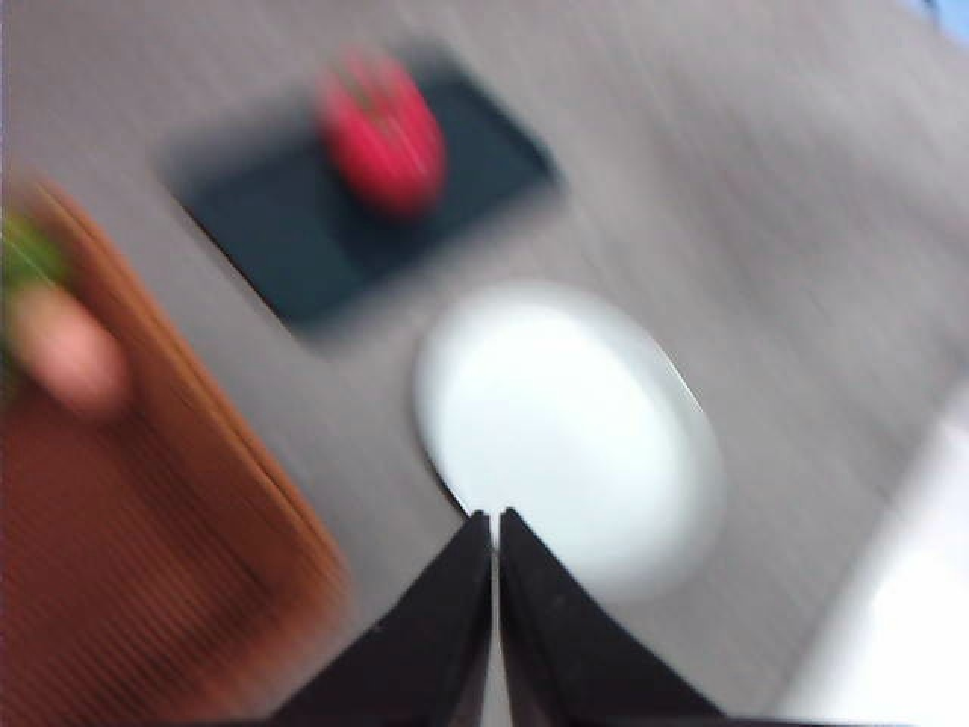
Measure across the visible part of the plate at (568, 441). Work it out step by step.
Real span ≈ 23.2 cm
Edge pixels: (425, 335), (716, 526)
Apparent span = √((716 - 425)² + (526 - 335)²) = 348 px
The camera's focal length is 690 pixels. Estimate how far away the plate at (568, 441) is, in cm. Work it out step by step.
Depth = focal length × real span / apparent span = 690 × 23.2 / 348 = 46.0 cm
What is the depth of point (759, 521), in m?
0.455
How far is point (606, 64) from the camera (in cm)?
67.3
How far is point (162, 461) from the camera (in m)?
0.392
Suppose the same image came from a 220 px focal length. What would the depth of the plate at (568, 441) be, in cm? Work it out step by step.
Depth = focal length × real span / apparent span = 220 × 23.2 / 348 = 14.7 cm
